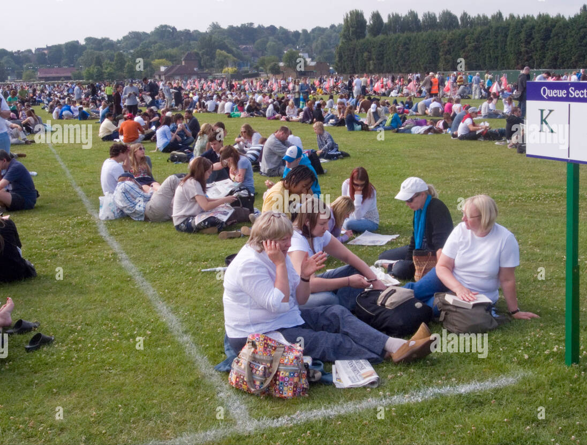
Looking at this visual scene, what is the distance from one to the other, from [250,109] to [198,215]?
23792 mm

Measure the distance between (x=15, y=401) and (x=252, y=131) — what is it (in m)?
12.6

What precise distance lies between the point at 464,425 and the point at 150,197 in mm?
8151

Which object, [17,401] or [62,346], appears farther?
[62,346]

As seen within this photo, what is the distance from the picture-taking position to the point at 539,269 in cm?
747

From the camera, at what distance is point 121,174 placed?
11594 mm

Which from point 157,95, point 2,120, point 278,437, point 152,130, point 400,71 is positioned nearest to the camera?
point 278,437

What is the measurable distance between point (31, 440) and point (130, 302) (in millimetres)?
2788

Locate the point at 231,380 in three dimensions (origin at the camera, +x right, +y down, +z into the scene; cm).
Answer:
(-48, 123, 496)

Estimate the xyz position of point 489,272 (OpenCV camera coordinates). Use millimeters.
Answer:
(1800, 459, 5842)

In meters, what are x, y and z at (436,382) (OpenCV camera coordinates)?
(1.10, 1.23, 4.89)

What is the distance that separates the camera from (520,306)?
6.33 m

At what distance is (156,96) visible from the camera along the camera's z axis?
39.3 meters

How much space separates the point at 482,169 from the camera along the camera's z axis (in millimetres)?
14683

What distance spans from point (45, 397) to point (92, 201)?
8607 mm

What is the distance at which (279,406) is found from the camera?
466 centimetres

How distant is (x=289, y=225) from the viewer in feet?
16.4

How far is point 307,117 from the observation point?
28.0m

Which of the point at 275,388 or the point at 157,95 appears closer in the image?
the point at 275,388

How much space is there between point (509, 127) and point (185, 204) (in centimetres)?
1185

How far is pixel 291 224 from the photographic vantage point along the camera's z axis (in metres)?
5.06

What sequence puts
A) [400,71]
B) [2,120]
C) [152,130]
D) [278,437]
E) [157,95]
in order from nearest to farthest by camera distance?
[278,437] → [2,120] → [152,130] → [157,95] → [400,71]

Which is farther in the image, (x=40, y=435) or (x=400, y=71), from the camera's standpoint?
(x=400, y=71)
